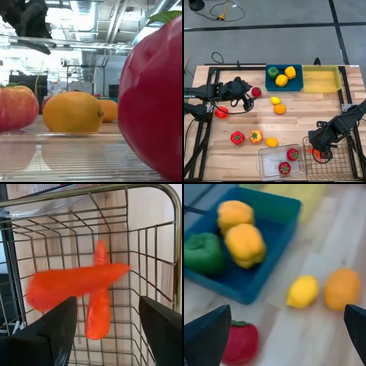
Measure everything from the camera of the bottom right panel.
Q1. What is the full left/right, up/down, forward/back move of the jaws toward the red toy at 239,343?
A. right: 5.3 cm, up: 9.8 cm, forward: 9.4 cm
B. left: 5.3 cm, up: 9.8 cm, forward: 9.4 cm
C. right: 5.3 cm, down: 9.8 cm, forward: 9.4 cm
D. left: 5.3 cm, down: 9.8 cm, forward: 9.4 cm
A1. D.

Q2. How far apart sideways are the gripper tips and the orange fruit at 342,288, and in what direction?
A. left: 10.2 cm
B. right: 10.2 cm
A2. B.

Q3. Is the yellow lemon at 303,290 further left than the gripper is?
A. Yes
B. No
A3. B.

